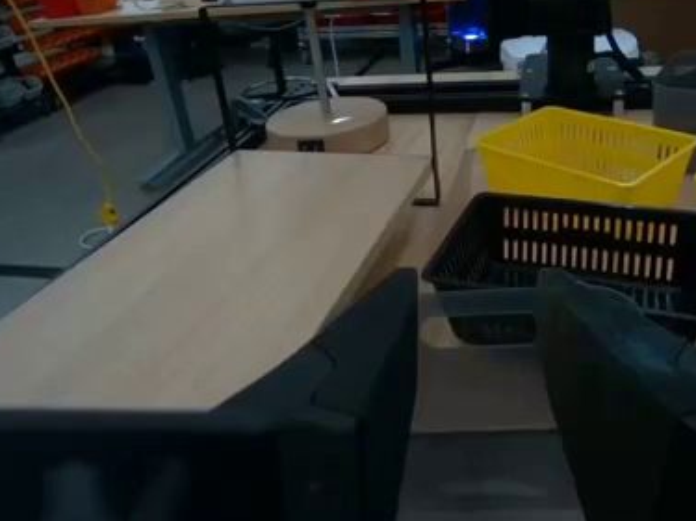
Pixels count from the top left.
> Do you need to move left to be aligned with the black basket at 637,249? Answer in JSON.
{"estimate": false}
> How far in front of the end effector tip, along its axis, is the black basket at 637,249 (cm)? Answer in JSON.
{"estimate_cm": 27.1}
